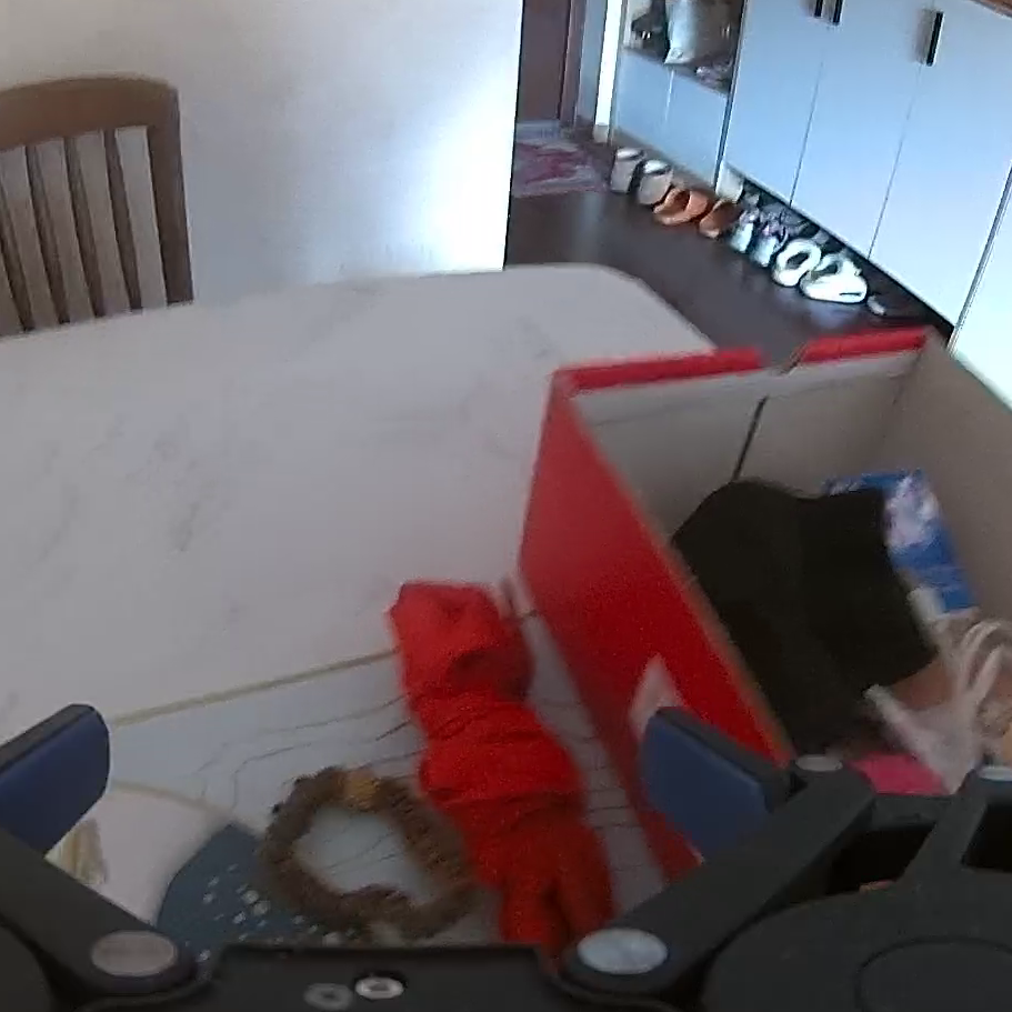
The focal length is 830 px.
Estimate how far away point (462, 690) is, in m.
0.270
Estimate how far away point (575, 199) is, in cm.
242.5
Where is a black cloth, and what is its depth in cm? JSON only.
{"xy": [802, 584], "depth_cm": 26.8}
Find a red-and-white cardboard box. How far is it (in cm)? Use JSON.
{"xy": [635, 439], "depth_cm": 31.4}
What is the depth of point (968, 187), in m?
1.462
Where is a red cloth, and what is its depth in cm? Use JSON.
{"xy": [494, 770], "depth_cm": 24.4}
